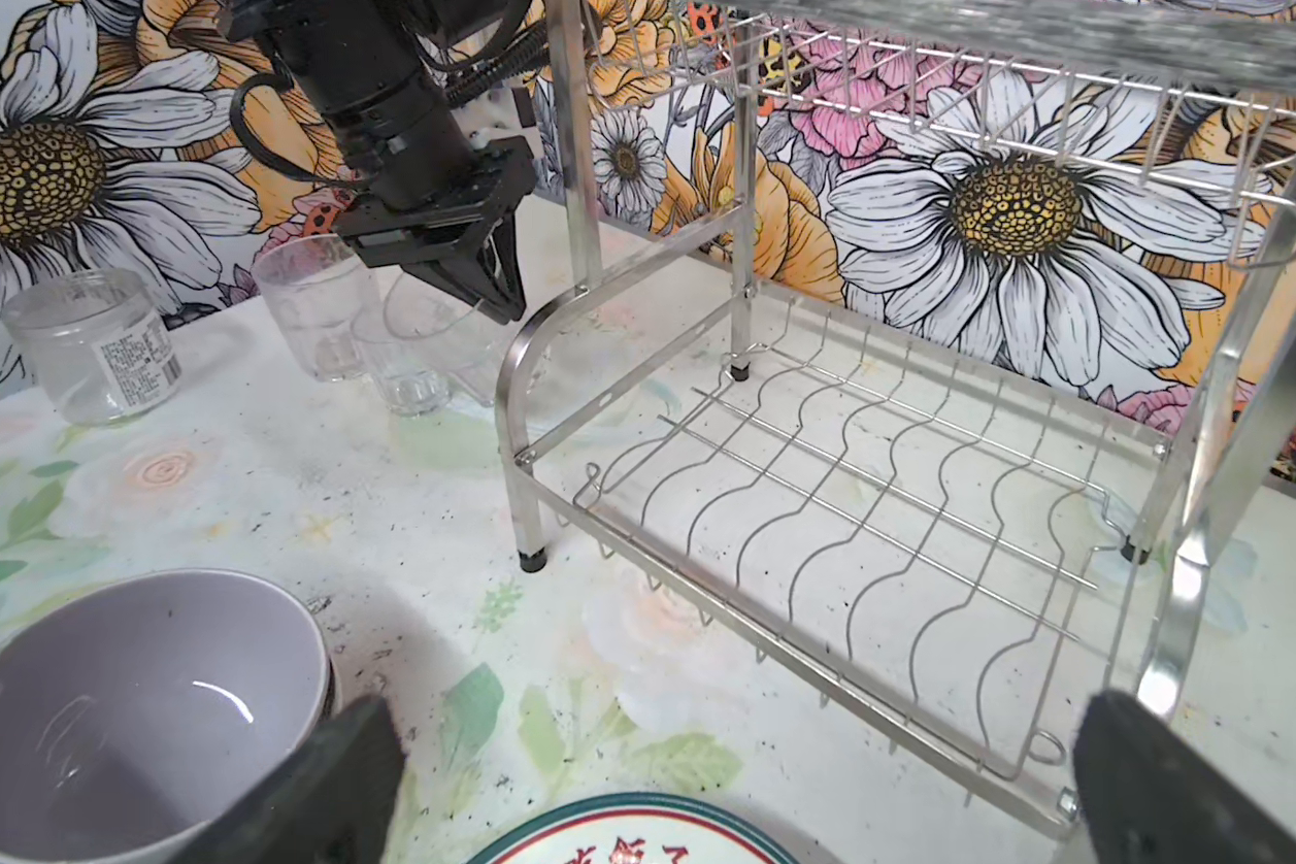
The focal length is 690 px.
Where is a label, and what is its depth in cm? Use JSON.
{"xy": [142, 365], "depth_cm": 52.1}
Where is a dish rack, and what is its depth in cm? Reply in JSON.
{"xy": [892, 507], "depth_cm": 47.8}
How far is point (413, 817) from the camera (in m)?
0.32
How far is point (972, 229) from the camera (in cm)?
60.4
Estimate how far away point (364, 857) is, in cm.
8.3
